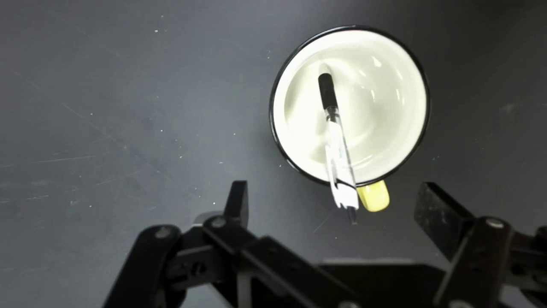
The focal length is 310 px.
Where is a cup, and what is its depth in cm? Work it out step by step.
Pixel: (378, 77)
Edge pixels: (279, 71), (419, 143)
Apparent size = √((419 - 279)² + (143 - 71)²) = 157 px
Physical size ≈ 9.4 cm
Distance = focal length × physical size / apparent size = 310 × 9.4 / 157 = 18.6 cm
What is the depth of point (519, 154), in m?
0.273
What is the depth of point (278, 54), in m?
0.268
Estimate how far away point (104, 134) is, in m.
0.288
